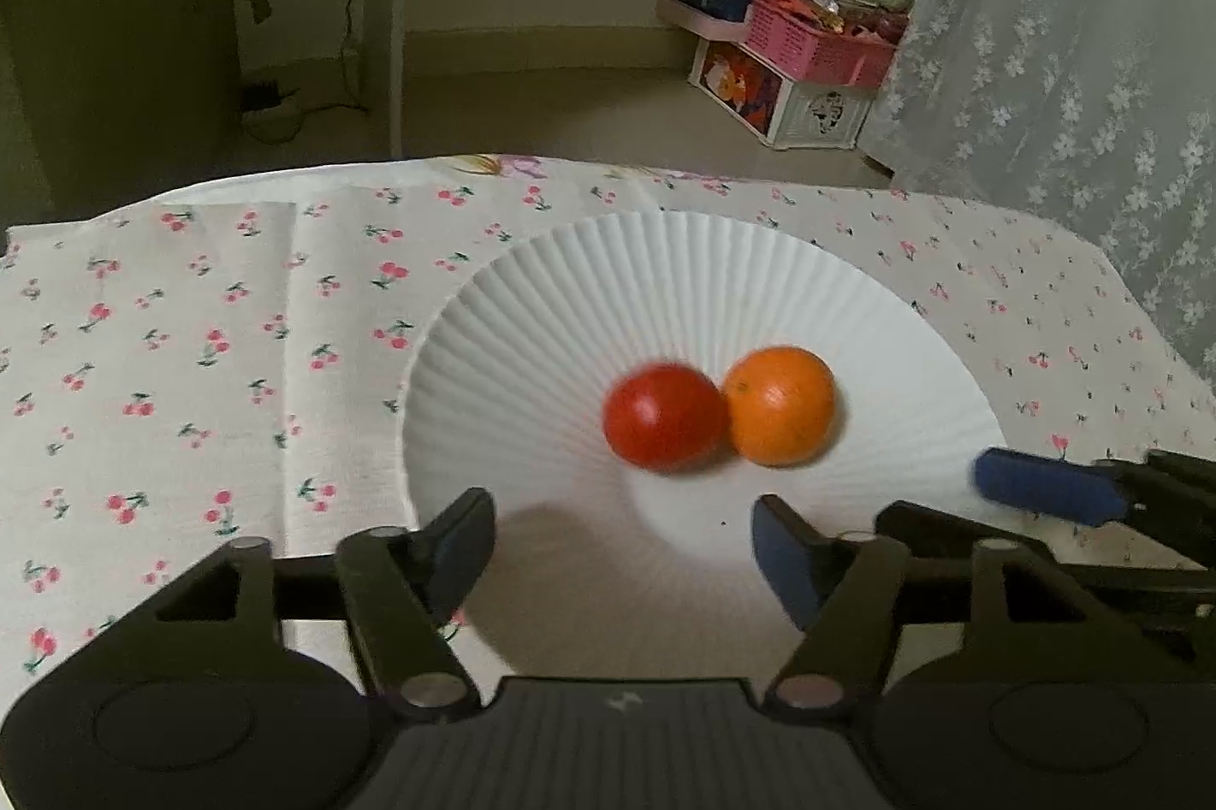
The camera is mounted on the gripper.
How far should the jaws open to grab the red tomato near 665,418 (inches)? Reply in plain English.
To fit around the red tomato near 665,418, the fingers should spread 1.7 in.
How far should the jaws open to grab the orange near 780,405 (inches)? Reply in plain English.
To fit around the orange near 780,405, the fingers should spread 1.6 in.
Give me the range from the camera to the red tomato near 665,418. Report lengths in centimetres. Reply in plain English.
From where the picture was taken, the red tomato near 665,418 is about 20.2 cm away.
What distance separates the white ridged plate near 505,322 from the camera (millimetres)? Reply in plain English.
The z-distance from the camera to the white ridged plate near 505,322 is 216 mm.
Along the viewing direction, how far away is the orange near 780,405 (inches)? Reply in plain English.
From the lens, the orange near 780,405 is about 8.2 in away.
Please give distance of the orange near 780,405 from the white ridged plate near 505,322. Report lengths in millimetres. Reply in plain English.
The white ridged plate near 505,322 lies at a distance from the orange near 780,405 of about 97 mm.
